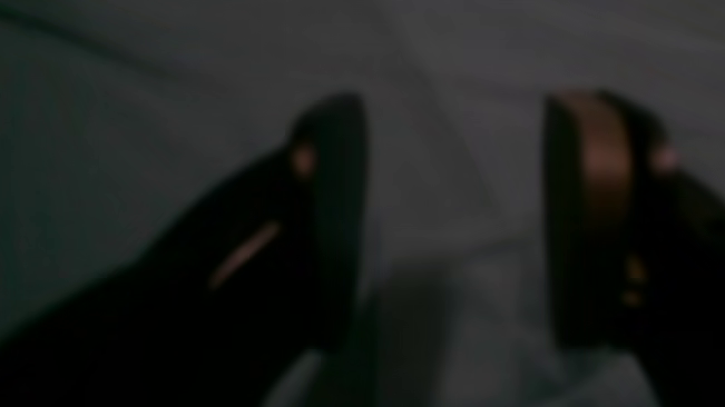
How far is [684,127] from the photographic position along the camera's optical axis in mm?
134

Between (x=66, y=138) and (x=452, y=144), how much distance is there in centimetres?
9.2

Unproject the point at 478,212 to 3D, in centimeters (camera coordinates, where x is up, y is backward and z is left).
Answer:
(-0.2, -14.5, -2.8)

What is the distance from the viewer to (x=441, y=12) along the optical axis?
14.2 cm

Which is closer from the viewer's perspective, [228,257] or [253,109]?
[228,257]

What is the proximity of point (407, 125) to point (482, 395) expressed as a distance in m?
0.069

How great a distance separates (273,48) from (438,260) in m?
0.064

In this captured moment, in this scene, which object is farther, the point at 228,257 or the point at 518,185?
the point at 518,185

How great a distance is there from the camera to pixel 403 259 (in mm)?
149

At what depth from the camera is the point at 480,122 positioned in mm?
142

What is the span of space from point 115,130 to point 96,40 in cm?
2.2

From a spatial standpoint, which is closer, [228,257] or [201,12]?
[228,257]

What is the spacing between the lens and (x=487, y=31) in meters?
0.140

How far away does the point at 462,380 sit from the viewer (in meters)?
0.149

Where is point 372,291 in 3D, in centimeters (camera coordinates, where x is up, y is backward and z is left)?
(-2.2, -15.1, -0.3)

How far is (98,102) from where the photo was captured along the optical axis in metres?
0.157

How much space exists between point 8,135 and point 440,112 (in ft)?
0.339

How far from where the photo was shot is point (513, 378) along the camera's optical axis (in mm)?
147

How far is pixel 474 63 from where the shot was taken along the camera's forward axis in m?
0.141

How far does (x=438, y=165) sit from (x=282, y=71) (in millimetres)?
43

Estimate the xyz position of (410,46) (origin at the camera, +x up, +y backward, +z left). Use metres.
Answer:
(0.038, -0.144, -0.012)
